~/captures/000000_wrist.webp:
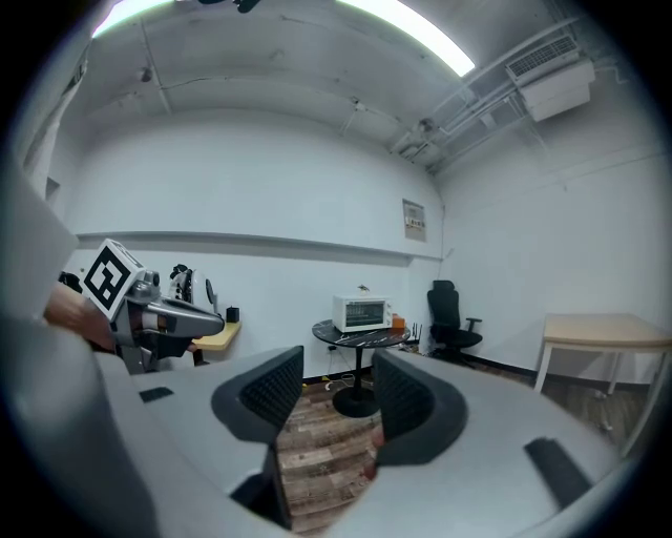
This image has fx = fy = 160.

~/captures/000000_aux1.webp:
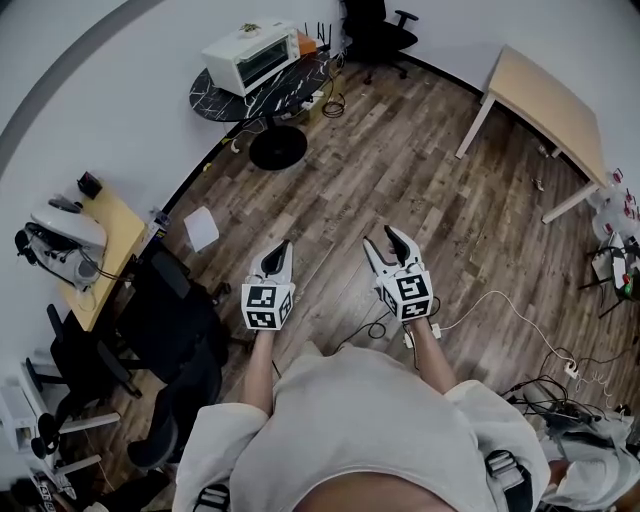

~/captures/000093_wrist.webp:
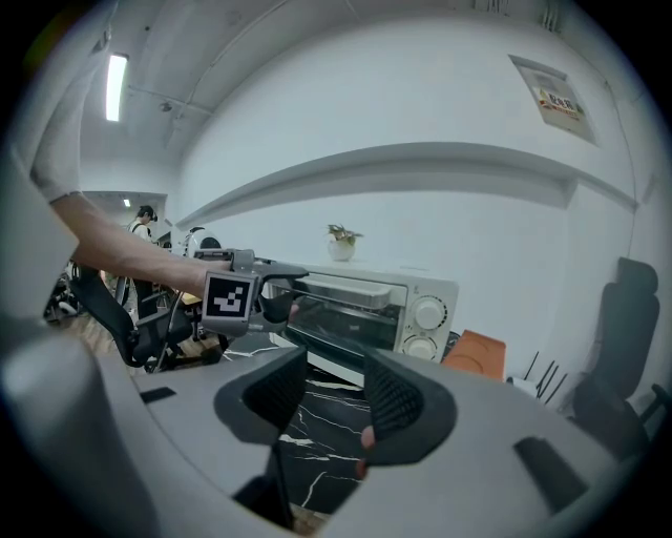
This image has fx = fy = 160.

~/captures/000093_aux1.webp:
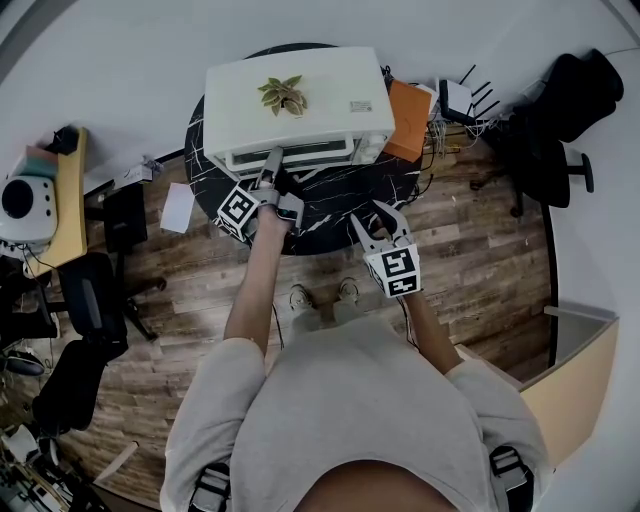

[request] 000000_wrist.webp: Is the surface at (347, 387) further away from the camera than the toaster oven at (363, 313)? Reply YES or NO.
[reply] YES
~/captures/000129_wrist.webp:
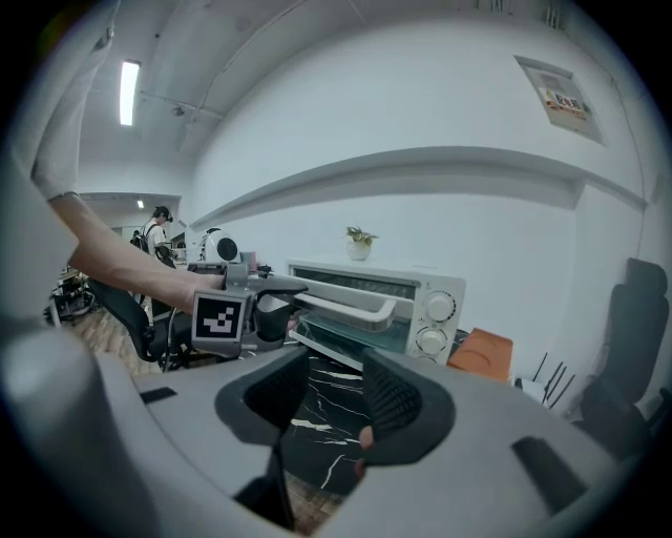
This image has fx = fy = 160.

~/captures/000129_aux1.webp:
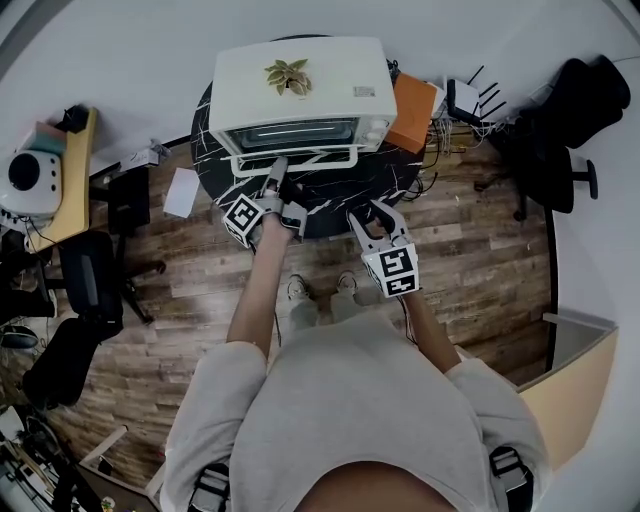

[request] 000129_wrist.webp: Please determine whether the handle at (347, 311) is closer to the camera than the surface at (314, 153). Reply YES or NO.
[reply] YES
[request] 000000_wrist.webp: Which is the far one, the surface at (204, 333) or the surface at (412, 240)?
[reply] Of the surface at (204, 333) and the surface at (412, 240), the one sitting further away is the surface at (412, 240).
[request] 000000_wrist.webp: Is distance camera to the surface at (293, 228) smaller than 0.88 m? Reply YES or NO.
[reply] NO
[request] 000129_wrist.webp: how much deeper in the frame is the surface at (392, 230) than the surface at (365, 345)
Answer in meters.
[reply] The range offset of the surface at (392, 230) beyond the surface at (365, 345) is 0.45 m.
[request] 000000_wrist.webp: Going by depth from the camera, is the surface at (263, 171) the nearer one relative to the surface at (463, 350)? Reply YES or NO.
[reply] YES
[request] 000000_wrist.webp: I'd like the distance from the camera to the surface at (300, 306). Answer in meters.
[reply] Relative to the camera, the surface at (300, 306) sits at a depth of 1.49 m.
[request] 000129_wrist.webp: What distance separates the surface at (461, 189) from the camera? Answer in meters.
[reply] The estimated depth of the surface at (461, 189) from the camera is 0.59 m.
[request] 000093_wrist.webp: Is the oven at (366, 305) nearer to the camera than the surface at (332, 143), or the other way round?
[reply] When the surface at (332, 143) and the oven at (366, 305) are compared by distance to the camera, the closer is the oven at (366, 305).
